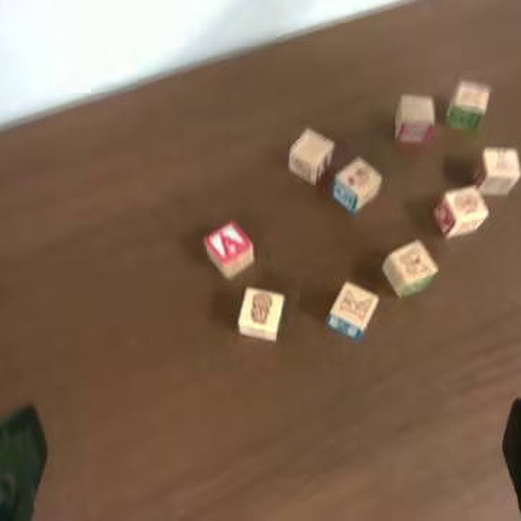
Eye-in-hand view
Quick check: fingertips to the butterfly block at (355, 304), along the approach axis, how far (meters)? 0.251m
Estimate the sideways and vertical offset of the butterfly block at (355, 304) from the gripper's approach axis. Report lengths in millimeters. right: 62mm, then down: 123mm
